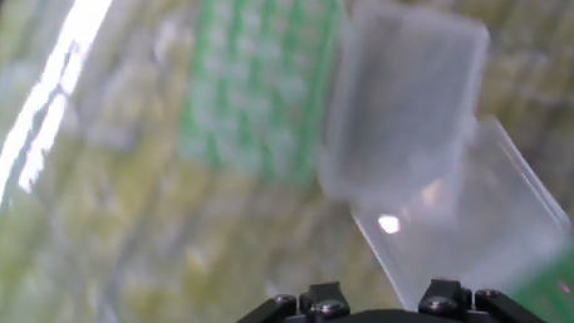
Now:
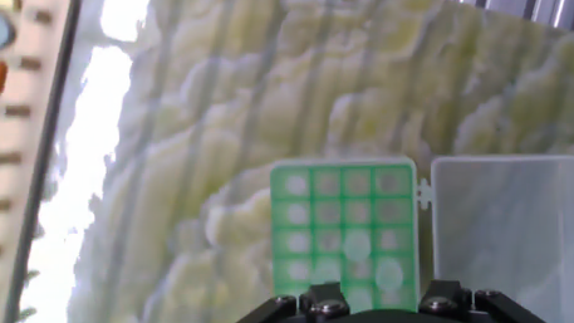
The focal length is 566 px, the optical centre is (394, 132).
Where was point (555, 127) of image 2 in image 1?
[497, 34]
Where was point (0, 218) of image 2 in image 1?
out of view
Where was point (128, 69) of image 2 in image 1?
out of view
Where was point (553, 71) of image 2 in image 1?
out of view
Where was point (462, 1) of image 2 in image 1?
out of view
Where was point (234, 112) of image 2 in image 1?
out of view
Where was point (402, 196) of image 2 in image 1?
[316, 18]
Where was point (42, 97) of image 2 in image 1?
out of view
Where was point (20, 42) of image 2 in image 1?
out of view
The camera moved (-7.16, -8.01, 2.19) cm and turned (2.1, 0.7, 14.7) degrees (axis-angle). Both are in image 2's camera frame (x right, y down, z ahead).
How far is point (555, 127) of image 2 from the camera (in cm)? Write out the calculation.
In image 1: (497, 34)
Lens distortion: small
With the camera's turn undone = (497, 34) rotated by (-2.1, -0.7, -14.7) degrees = (464, 33)
Shift in y = 33 - 127 = -94 px
Pixels from centre = 33 - 132 = -99 px
Depth = (focal length * move down - pixels from centre * move ahead) / shift = (566 * (-8.01) - (-99) * 2.19) / (-94) = (-4533.66 - (-216.81)) / (-94) = -4316.85 / (-94) = 45.9 cm
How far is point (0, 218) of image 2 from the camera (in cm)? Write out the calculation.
In image 1: out of view, so can't triangulate
Estimated depth ≈ 45.3 cm
